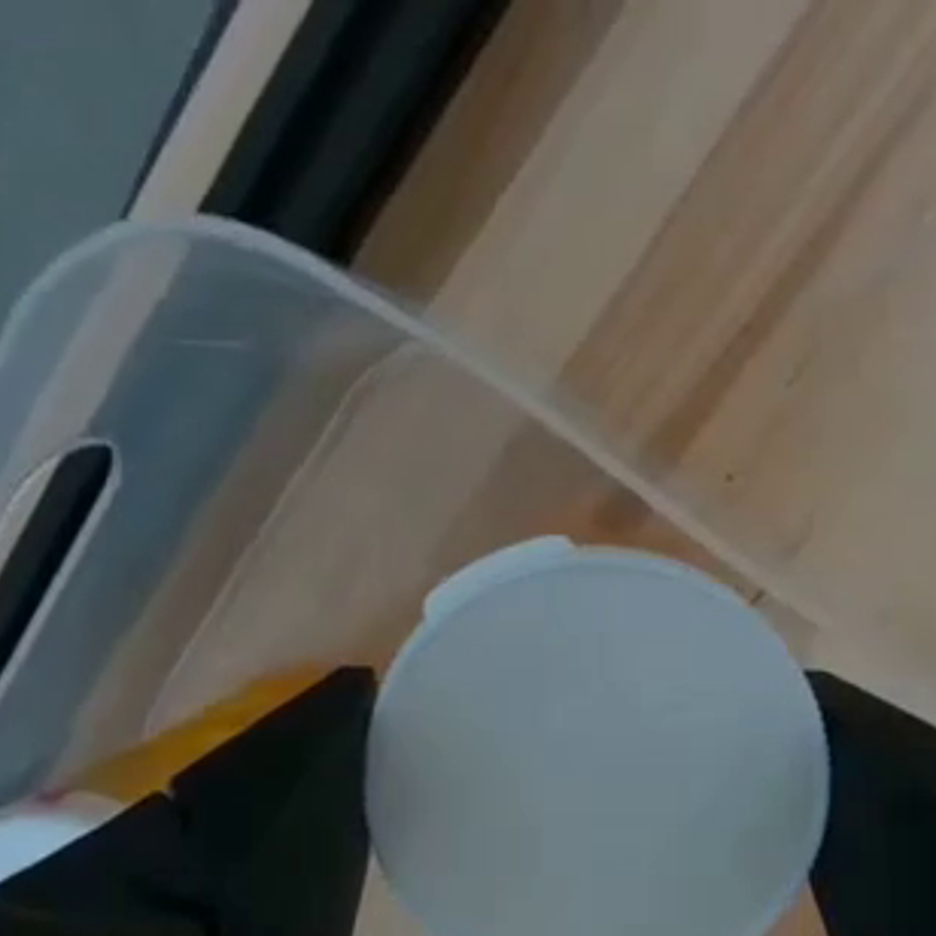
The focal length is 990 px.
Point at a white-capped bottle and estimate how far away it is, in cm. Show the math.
Position in the image: (594, 770)
Edge pixels: (372, 735), (825, 810)
Size in pixels = sqrt((825 - 372)^2 + (810 - 735)^2) = 459 px
Real size ≈ 4.4 cm
Distance from the camera = focal length * real size / size in pixels = 990 * 4.4 / 459 = 9.5 cm
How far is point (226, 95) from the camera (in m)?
0.15
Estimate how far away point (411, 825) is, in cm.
9.7
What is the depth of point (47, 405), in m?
0.11
